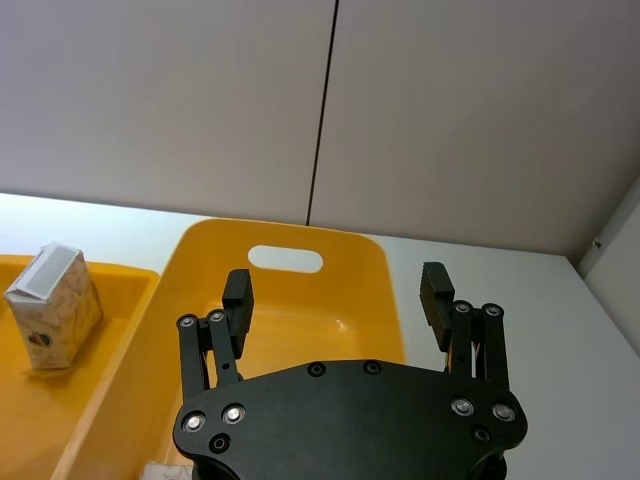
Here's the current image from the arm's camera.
The spot at (297, 121) is at a depth of 0.507 m.
Along the camera's viewing axis, the spot at (312, 318) is 0.480 m out.
The spot at (44, 341) lies at roughly 0.341 m from the camera.
For the spot at (526, 370) versus the spot at (425, 191), closer to the camera is the spot at (526, 370).
From where the picture was taken, the spot at (176, 109) is about 0.504 m away.
The depth of the spot at (193, 143) is 0.534 m.
The distance from the spot at (297, 121) to the spot at (193, 143) is 0.147 m.
